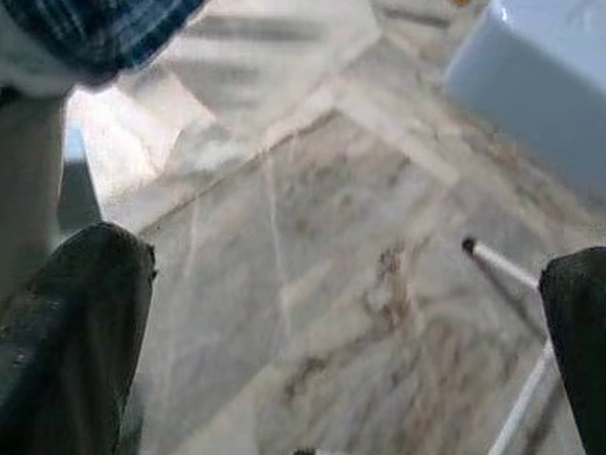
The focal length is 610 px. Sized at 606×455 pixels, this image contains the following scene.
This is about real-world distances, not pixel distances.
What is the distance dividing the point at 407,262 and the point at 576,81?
2.765ft

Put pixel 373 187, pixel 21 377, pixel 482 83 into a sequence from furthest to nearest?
pixel 373 187, pixel 482 83, pixel 21 377

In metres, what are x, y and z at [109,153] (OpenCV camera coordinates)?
(-0.332, -0.125, 1.038)

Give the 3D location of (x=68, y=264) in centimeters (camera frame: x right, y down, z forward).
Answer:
(-3.0, 0.5, 7.7)

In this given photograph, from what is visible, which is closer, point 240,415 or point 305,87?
point 240,415

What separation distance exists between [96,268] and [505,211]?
3.968 ft

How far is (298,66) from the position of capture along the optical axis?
1.294 m

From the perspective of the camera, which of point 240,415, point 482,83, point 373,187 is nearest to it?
point 482,83

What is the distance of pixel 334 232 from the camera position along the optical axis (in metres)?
1.069

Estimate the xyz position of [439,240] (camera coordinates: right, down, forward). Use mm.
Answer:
(251, 26, 1121)

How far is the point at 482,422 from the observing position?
93.3cm

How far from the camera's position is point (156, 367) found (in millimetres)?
857

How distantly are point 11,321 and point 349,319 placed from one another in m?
0.929

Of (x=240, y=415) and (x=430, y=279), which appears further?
(x=430, y=279)

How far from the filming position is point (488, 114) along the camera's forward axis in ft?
0.880

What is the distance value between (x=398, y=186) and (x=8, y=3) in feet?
3.068

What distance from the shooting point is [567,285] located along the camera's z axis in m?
0.093

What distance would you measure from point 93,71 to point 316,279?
2.345ft

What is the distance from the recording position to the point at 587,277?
0.287ft

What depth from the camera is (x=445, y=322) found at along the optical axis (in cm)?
102.1

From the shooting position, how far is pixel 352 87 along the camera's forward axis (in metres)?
1.302

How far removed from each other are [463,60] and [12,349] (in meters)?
0.242

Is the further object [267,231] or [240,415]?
[267,231]
